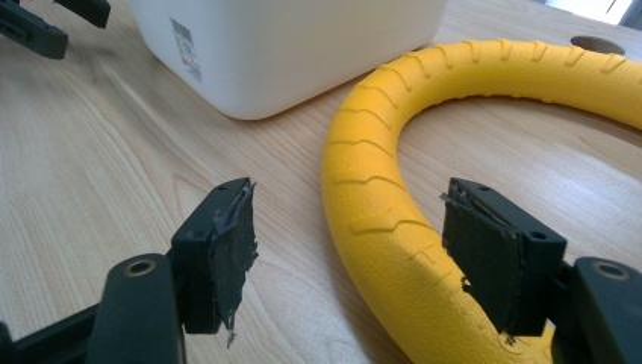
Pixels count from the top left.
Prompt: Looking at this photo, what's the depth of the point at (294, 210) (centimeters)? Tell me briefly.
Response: Looking through the camera, the point at (294, 210) is about 18.5cm away.

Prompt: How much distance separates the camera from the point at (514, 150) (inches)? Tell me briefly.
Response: Measured from the camera, the point at (514, 150) is 8.8in away.

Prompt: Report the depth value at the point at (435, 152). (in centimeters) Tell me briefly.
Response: The range from the camera to the point at (435, 152) is 22.1cm.

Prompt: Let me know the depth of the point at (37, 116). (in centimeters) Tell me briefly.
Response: The camera sees the point at (37, 116) at a depth of 23.5cm.

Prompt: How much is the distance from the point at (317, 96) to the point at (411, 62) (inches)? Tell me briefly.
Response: Measured in 3D, the distance from the point at (317, 96) to the point at (411, 62) is 3.0in.

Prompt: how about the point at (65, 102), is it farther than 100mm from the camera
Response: Yes

